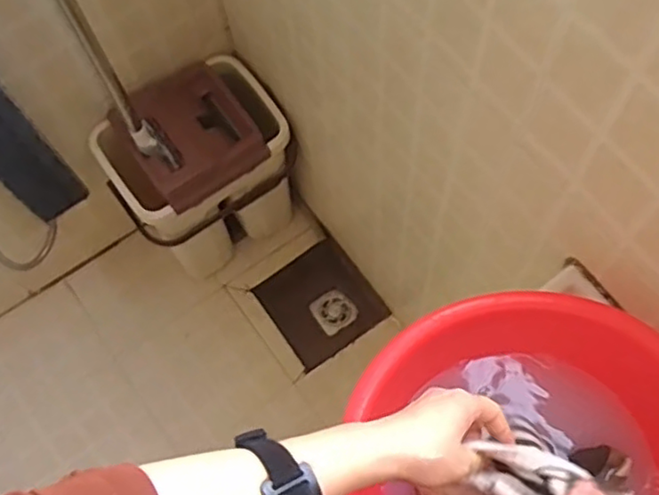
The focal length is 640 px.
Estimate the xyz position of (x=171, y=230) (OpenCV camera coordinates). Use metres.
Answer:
(-0.299, -0.021, 1.264)

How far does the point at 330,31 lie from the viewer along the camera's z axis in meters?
0.886

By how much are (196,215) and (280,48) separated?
0.337m

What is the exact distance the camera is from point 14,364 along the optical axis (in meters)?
1.452

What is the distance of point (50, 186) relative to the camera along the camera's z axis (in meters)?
1.228

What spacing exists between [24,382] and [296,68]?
920 millimetres

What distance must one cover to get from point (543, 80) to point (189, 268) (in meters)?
1.045

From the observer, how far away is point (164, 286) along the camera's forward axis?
1476 mm

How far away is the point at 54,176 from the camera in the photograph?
1215 millimetres

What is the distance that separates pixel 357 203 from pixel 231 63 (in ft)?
1.130

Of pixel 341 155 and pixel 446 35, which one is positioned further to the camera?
pixel 341 155

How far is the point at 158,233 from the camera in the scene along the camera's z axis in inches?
50.63

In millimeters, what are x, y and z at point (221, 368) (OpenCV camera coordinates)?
(-244, 283, 1447)

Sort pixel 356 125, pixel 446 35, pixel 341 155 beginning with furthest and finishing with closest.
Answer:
pixel 341 155 > pixel 356 125 > pixel 446 35

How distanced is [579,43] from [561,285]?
26.1cm

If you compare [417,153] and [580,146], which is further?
[417,153]

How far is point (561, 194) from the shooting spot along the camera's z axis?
0.648 m

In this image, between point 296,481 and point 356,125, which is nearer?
point 296,481

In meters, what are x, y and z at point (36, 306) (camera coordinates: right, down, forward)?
(-0.666, 0.148, 1.494)

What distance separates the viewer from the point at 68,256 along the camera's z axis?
4.799 ft

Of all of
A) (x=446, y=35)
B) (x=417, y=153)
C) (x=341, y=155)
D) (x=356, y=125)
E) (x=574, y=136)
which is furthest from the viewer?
(x=341, y=155)

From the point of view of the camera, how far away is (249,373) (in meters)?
1.436

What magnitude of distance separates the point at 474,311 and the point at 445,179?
307 millimetres
